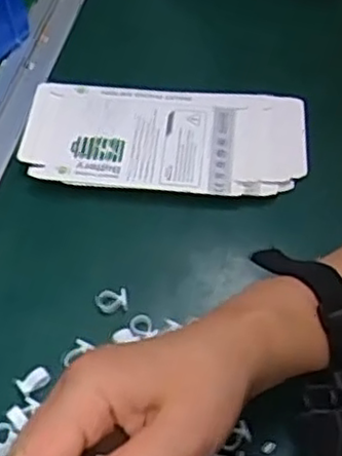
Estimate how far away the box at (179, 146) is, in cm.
51.9
